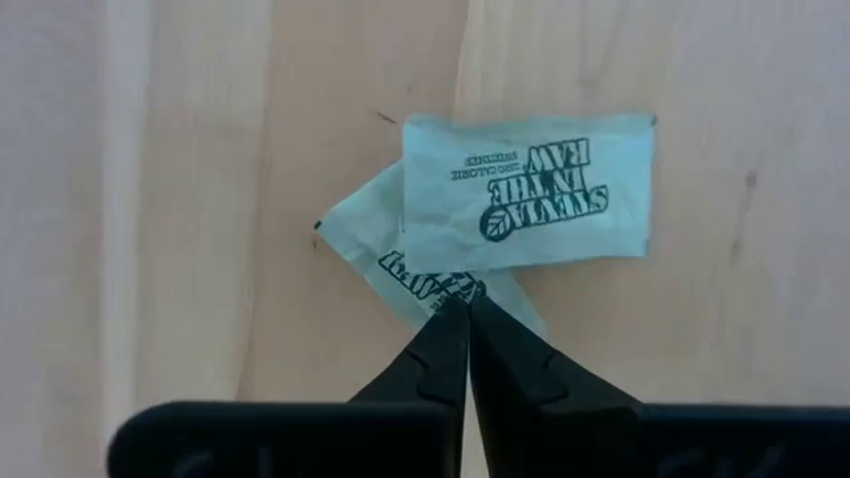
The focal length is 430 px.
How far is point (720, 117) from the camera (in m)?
0.10
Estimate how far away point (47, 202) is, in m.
0.13
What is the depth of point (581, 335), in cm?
11.2
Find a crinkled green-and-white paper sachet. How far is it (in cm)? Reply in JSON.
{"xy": [529, 190], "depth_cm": 10.4}
